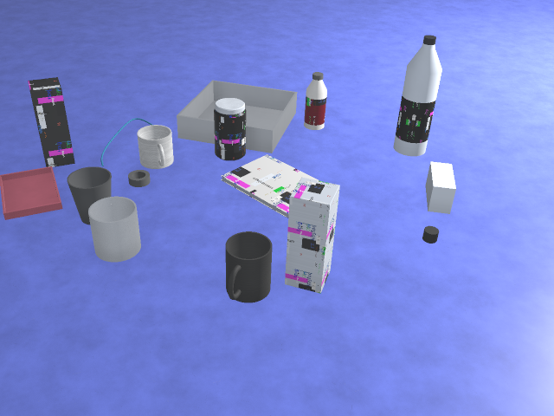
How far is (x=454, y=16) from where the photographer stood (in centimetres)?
272.8

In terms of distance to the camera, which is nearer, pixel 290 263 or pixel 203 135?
pixel 290 263

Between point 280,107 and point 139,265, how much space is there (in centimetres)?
80.3

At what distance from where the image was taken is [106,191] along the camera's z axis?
120.8cm

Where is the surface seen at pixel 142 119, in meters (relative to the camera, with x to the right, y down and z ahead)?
(-0.392, -0.259, 1.676)

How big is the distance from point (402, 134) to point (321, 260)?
0.625m

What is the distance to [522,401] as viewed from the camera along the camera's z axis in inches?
35.44

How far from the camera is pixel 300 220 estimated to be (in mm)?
1014

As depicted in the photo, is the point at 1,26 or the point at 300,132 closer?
the point at 300,132

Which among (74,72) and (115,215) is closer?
(115,215)

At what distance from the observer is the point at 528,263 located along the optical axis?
3.897ft

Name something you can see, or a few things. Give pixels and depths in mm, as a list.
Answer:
- bin (257, 113): 1738 mm
- mug (115, 234): 1107 mm

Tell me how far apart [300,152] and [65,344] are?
32.03 inches

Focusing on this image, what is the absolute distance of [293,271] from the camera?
1.082m

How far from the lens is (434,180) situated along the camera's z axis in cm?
132.0

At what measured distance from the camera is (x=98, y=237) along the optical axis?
111.6cm

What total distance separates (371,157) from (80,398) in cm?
96.7

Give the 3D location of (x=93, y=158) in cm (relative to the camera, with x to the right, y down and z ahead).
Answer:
(-47.5, -12.9, 148.4)
